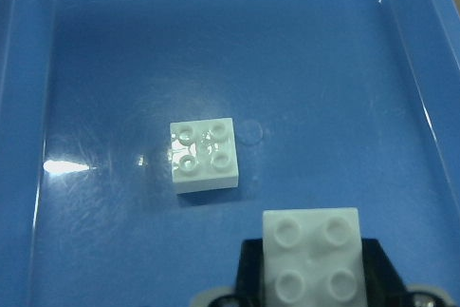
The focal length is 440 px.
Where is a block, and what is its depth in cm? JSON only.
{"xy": [311, 245], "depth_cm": 14.4}
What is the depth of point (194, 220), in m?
0.222
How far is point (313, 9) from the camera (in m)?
0.293
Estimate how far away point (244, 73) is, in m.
0.265
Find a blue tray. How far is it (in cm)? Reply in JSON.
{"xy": [313, 30], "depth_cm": 28.5}
